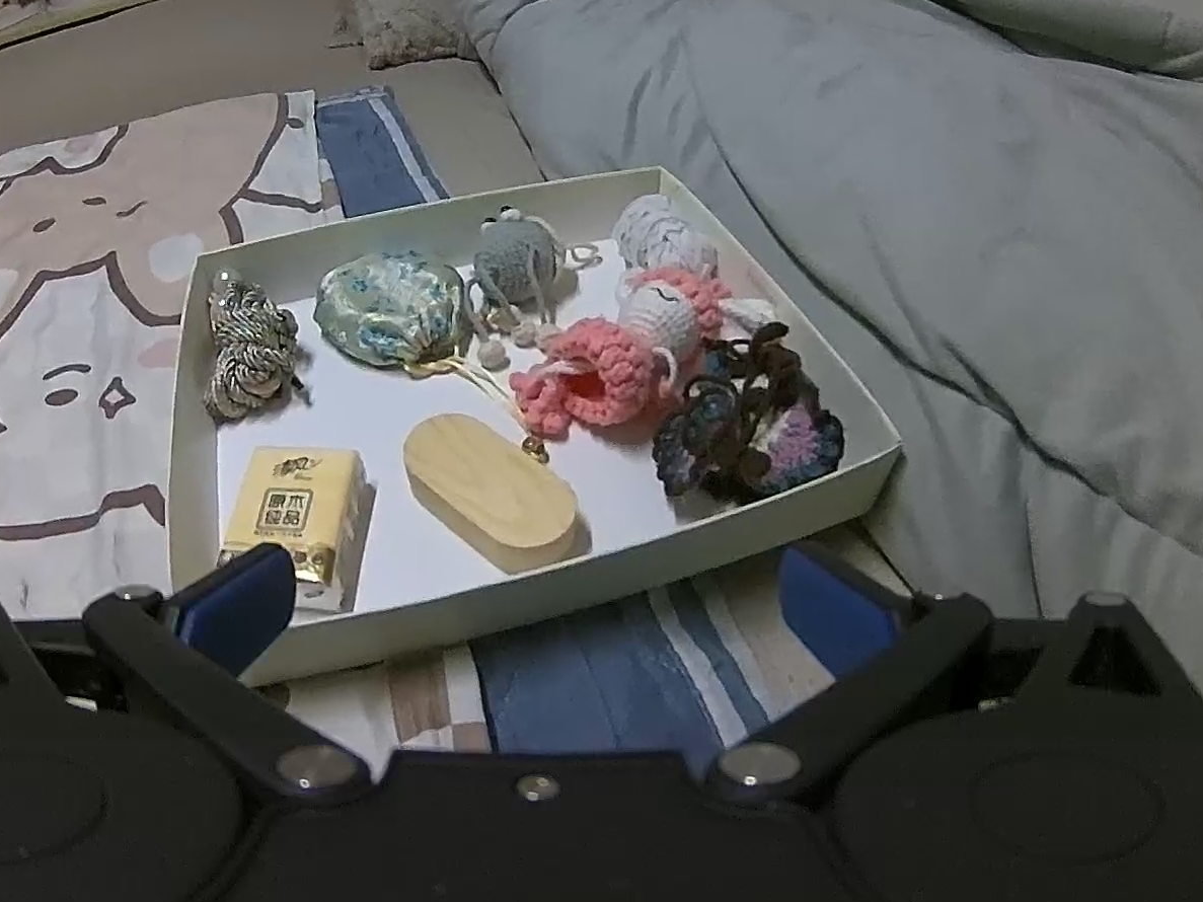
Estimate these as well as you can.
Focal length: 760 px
Q1. Of the two upright gridlines in a rule-of-thirds overlay, which one, right or left, is more distant from the yellow tissue pack?
A1. right

Q2. If the robot collected items in top-down order as shown in the photo, which of the dark crochet flower at (747, 436) or the grey crochet toy would be collected earlier?
A2. the grey crochet toy

Q3. If the image were flipped vertically, which would be further left, the dark crochet flower at (747, 436) or the grey crochet toy?
A3. the grey crochet toy

Q4. If you convert top-origin pixel y to y-up coordinates using y' = height - y, which has the smaller y', the blue-green pouch or the yellow tissue pack?
A4. the yellow tissue pack

Q5. Someone behind the camera has a finger on the dark crochet flower at (747, 436). Should I tell them to slide it left or right to reach the grey crochet toy?
A5. left

